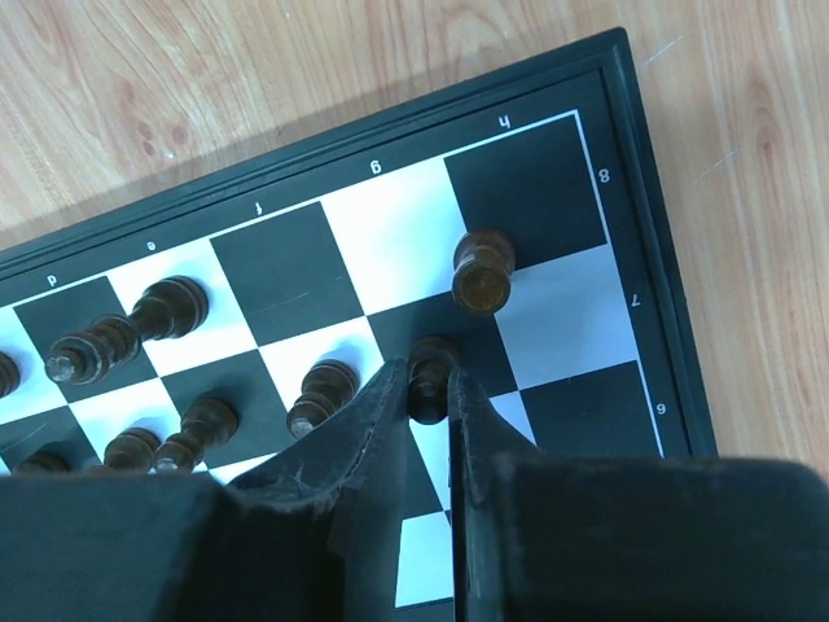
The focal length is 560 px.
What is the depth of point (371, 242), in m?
0.155
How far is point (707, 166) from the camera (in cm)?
16.0
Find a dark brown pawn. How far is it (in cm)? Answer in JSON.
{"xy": [332, 381], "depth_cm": 16.1}
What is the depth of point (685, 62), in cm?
15.2
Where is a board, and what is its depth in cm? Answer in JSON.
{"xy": [312, 233], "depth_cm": 15.5}
